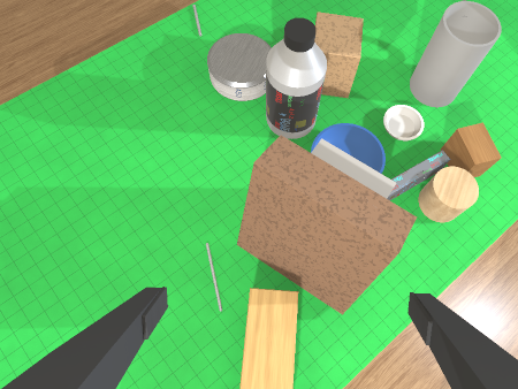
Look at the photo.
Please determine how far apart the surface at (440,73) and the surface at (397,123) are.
Roughly 8 cm.
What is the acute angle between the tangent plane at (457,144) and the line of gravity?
Roughly 1°.
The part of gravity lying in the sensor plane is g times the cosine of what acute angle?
Roughly 67°.
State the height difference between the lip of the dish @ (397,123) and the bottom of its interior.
Roughly 1 cm.
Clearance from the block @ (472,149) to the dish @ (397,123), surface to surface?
Roughly 3 cm.
